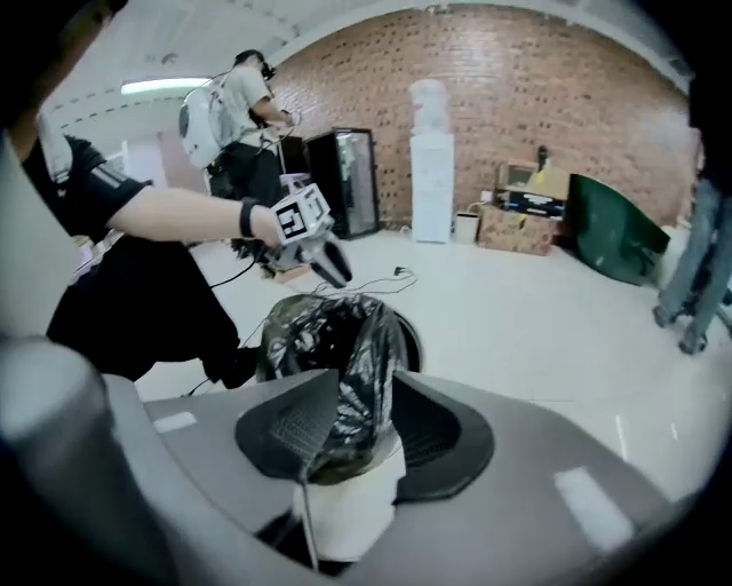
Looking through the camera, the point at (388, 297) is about 34 inches away.
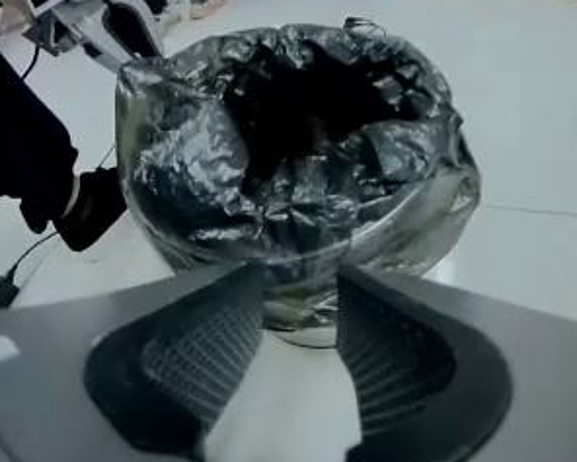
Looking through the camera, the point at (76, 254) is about 21 inches away.
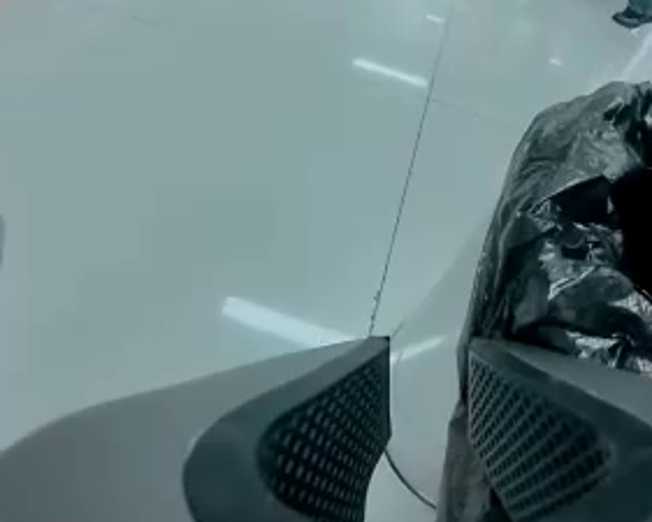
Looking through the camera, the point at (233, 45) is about 24 inches away.
